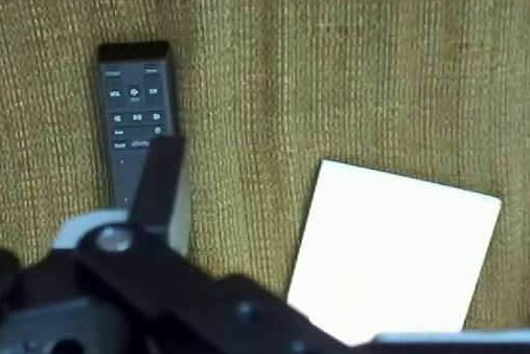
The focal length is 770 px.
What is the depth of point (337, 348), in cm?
8.5
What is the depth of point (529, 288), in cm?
53.7
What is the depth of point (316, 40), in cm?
49.0
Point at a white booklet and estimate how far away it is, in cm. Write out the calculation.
Position in the image: (392, 249)
Edge pixels: (301, 239), (476, 283)
Apparent span = sqrt((476 - 301)**2 + (283 - 239)**2) = 180 px
Physical span ~ 12.6 cm
Depth = focal length * physical span / apparent span = 770 * 12.6 / 180 = 53.9 cm
